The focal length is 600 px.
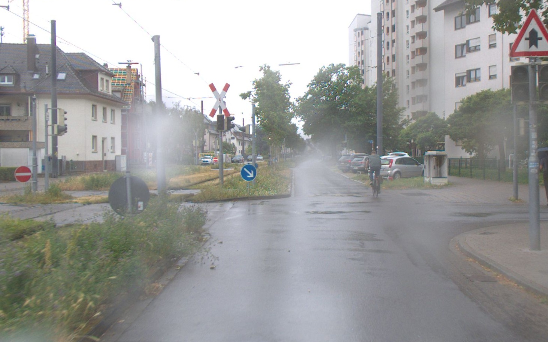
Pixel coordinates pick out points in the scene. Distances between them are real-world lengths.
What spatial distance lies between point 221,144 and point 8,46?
147 feet

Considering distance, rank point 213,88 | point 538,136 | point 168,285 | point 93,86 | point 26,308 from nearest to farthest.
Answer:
point 26,308
point 168,285
point 213,88
point 538,136
point 93,86

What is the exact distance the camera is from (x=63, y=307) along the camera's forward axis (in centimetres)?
445

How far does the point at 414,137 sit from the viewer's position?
2528 inches

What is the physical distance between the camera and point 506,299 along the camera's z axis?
6.59 metres

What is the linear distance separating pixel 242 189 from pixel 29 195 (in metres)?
7.65

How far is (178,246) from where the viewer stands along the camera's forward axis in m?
9.16

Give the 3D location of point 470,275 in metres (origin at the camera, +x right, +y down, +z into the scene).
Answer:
(2.64, 1.35, 8.04)

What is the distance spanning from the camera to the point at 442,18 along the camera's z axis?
9.65 m

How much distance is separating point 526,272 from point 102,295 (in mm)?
5364

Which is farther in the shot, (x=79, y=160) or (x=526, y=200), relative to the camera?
(x=79, y=160)

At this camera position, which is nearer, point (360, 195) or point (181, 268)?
point (181, 268)

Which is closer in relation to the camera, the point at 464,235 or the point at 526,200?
the point at 464,235

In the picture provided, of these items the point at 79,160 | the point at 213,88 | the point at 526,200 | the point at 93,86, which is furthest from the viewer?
the point at 93,86

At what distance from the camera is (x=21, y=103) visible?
55.3 m

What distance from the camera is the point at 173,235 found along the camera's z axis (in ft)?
29.5

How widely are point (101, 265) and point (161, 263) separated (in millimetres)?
2413

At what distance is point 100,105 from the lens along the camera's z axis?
192ft

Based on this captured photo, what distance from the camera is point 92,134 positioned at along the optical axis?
2209 inches

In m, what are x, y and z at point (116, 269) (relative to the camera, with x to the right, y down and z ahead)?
(-1.53, 0.92, 6.04)

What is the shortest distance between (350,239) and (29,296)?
703cm

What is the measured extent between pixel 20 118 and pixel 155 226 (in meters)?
48.8

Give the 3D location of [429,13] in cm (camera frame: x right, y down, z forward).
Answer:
(251, -243, 958)
